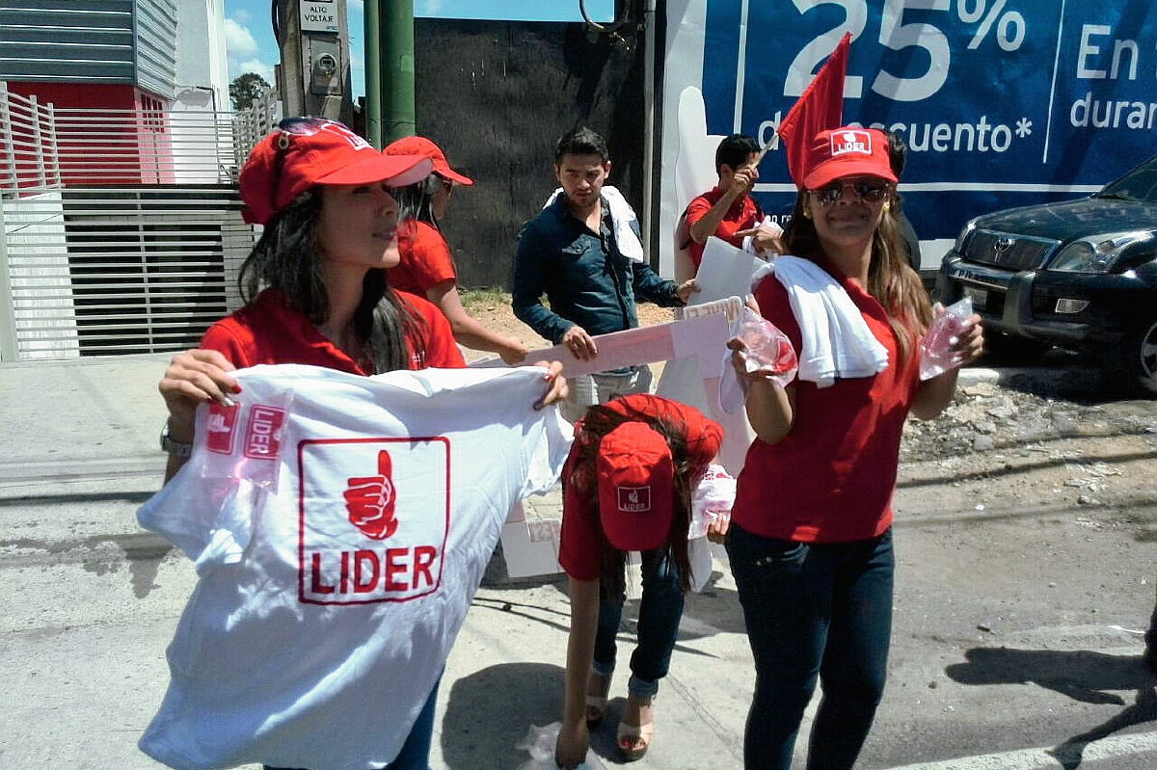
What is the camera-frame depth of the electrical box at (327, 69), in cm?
544.9
